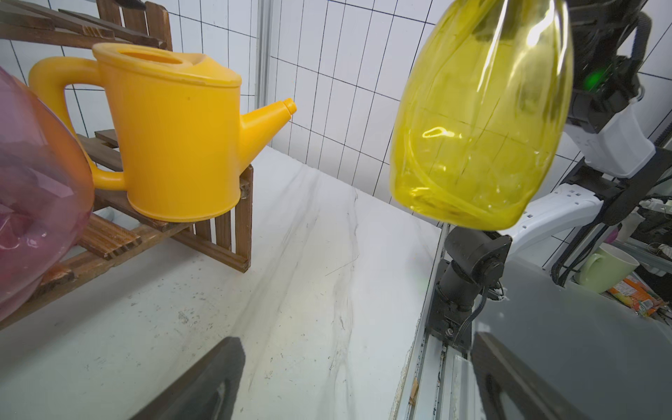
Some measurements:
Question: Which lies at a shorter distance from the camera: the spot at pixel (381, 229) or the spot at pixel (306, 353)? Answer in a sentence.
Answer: Of the spot at pixel (381, 229) and the spot at pixel (306, 353), the one in front from the camera's view is the spot at pixel (306, 353).

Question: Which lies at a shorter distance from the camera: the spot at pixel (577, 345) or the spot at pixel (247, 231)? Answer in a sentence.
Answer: Of the spot at pixel (577, 345) and the spot at pixel (247, 231), the one in front from the camera's view is the spot at pixel (247, 231).

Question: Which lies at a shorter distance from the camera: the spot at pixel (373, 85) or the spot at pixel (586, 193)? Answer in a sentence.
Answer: Of the spot at pixel (373, 85) and the spot at pixel (586, 193), the one in front from the camera's view is the spot at pixel (586, 193).

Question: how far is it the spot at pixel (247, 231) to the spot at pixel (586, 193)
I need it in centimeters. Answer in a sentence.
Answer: A straight line from the spot at pixel (247, 231) to the spot at pixel (586, 193) would be 53.8 cm long.

